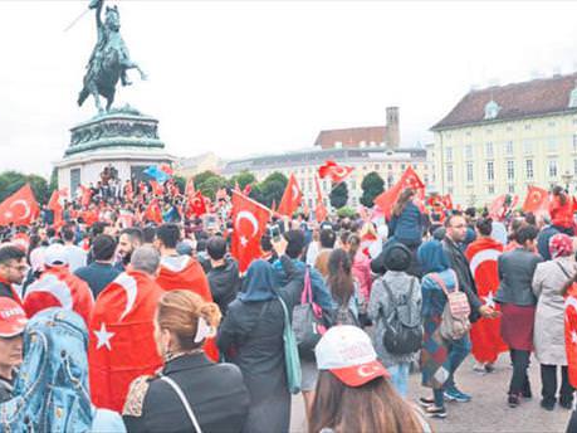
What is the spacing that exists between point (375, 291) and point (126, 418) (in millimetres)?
3746

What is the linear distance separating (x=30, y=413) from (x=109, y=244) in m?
4.07

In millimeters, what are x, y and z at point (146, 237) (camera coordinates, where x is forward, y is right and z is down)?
(9000, -1934, 283)

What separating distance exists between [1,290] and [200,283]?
172 centimetres

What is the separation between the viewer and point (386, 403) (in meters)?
2.51

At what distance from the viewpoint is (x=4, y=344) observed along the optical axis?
3166mm

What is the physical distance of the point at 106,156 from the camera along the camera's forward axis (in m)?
31.5

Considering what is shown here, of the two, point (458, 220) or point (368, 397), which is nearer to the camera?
point (368, 397)

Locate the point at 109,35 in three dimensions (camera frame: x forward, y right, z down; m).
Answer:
(33.60, -9.10, -9.20)

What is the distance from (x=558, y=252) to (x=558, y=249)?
4cm

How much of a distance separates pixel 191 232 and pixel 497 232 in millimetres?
6322

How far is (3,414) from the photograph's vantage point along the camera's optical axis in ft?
8.92

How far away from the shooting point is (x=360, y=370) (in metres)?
2.55

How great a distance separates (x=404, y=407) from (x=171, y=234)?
14.5ft

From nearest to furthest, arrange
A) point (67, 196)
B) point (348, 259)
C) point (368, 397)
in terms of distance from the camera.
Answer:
point (368, 397)
point (348, 259)
point (67, 196)

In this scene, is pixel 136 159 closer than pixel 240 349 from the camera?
No

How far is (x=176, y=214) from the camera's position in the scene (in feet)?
64.8

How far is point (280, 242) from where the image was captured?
23.1 ft

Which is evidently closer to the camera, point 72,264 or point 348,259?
point 348,259

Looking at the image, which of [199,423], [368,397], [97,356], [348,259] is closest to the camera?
[368,397]

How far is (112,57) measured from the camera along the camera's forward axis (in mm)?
33114

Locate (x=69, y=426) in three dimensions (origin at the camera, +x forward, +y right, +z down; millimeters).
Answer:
(2650, -883, 845)

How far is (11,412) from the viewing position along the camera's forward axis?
270cm
